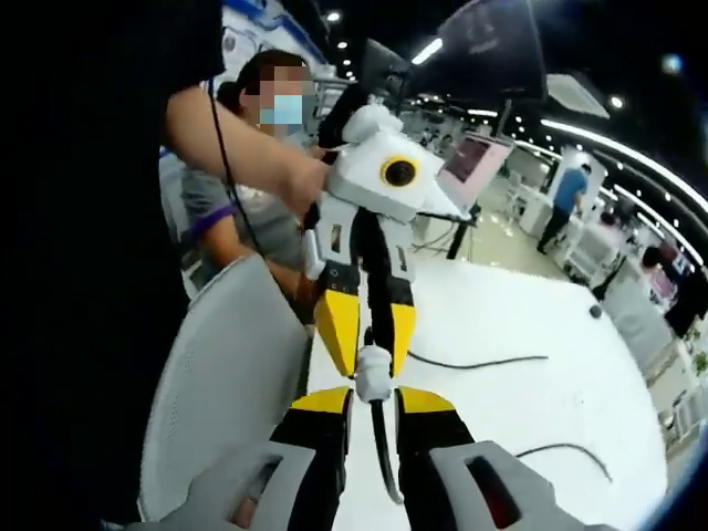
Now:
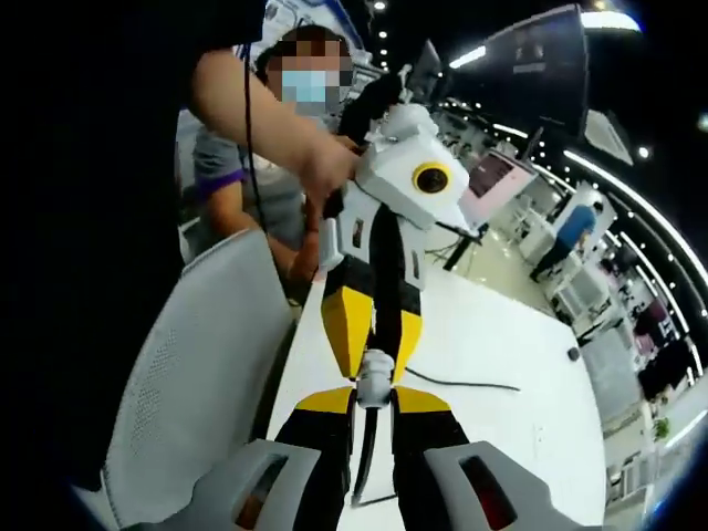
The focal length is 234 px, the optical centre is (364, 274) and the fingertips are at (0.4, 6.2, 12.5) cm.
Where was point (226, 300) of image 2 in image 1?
[236, 327]
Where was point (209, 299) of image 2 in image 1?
[219, 328]
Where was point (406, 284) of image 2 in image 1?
[394, 278]
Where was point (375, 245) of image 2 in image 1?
[357, 246]
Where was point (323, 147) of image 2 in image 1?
[296, 164]
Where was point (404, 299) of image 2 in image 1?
[394, 293]
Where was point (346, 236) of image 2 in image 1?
[325, 243]
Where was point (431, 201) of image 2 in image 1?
[406, 193]
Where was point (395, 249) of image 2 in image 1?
[378, 247]
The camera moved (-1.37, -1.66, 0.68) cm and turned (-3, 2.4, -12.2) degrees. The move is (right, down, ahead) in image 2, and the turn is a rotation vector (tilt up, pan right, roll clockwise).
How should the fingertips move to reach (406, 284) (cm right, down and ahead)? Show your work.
In image 1: (394, 278)
Lens distortion: small
Without the rotation = (394, 278) rotated by (3, -2.4, 12.2) degrees = (384, 271)
Disparity in x = 384 - 406 = -22 px
Pixels from centre = 384 - 364 = 20 px
Depth = (focal length * move right - pixels from centre * move ahead) / disparity = (234 * (-1.37) - 20 * 0.68) / (-22) = (-320.58 - 13.6) / (-22) = -334.18 / (-22) = 15.2 cm
Right of the camera = (x - centre x) * depth / focal length = (406 - 364) * 15.2 / 234 = 2.7 cm
Down from the camera = (y - centre y) * depth / focal length = (284 - 274) * 15.2 / 234 = 0.6 cm
Offset = (right, down, depth) - fingertips = (2.7, 0.6, 15.2) - (0.4, 6.2, 12.5) = (2.3, -5.6, 2.7) cm
If I closed now, would that point be between the fingertips? no
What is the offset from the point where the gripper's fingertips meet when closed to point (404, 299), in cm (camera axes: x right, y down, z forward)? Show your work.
In image 1: (394, 293)
Lens distortion: small
Without the rotation = (394, 293) rotated by (3, -2.4, 12.2) degrees = (381, 286)
Disparity in x = 381 - 404 = -23 px
Pixels from centre = 381 - 364 = 17 px
Depth = (focal length * move right - pixels from centre * move ahead) / disparity = (234 * (-1.37) - 17 * 0.68) / (-23) = (-320.58 - 11.56) / (-23) = -332.14 / (-23) = 14.4 cm
Right of the camera = (x - centre x) * depth / focal length = (404 - 364) * 14.4 / 234 = 2.5 cm
Down from the camera = (y - centre y) * depth / focal length = (299 - 274) * 14.4 / 234 = 1.5 cm
Offset = (right, down, depth) - fingertips = (2.5, 1.5, 14.4) - (0.4, 6.2, 12.5) = (2.1, -4.7, 1.9) cm
If I closed now, would that point be between the fingertips? no
